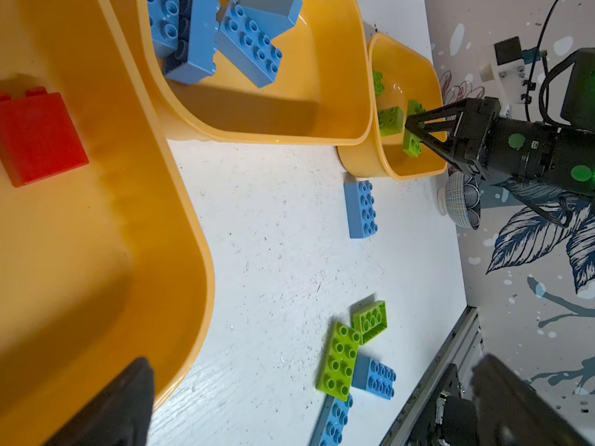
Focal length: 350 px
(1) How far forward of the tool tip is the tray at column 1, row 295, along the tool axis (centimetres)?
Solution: approximately 6.6 cm
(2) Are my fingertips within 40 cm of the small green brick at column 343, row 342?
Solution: yes
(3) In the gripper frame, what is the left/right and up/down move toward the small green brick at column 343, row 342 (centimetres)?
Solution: right 3.6 cm, down 22.5 cm
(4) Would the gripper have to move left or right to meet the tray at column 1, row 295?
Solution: left
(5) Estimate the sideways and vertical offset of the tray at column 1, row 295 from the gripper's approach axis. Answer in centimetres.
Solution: left 15.0 cm, down 3.8 cm
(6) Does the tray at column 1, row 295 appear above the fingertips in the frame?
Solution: yes
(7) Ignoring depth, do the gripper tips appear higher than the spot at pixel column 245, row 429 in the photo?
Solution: yes
